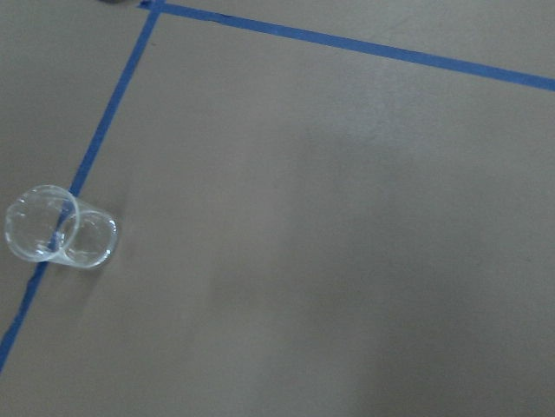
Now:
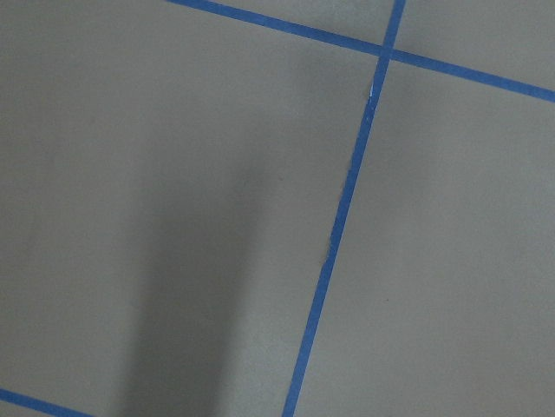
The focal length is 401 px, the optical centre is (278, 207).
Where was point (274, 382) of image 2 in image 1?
out of view
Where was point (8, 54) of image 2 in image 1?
[179, 110]
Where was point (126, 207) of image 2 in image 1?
[318, 292]
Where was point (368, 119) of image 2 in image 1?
out of view
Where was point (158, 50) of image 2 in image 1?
[355, 105]
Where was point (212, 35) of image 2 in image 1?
[419, 87]
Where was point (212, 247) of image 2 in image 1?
[439, 351]
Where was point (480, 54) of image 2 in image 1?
out of view
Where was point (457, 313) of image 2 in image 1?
out of view
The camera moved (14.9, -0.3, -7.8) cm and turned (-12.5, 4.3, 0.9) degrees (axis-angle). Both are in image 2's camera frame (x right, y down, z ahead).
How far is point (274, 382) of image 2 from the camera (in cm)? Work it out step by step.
Match in image 1: out of view, so can't triangulate
Estimated depth: about 36.7 cm
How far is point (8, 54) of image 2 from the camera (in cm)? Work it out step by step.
Match in image 1: (179, 110)
Lens distortion: small
With the camera's turn undone = (179, 110) rotated by (12.5, -4.3, -0.9) degrees = (134, 9)
Shift in x = 134 - 8 = 126 px
Pixels from centre = 134 - 278 = -144 px
Depth = (focal length * move right - pixels from centre * move ahead) / shift = (401 * 14.9 - (-144) * (-7.8)) / 126 = (5974.9 - 1123.2) / 126 = 4851.7 / 126 = 38.5 cm
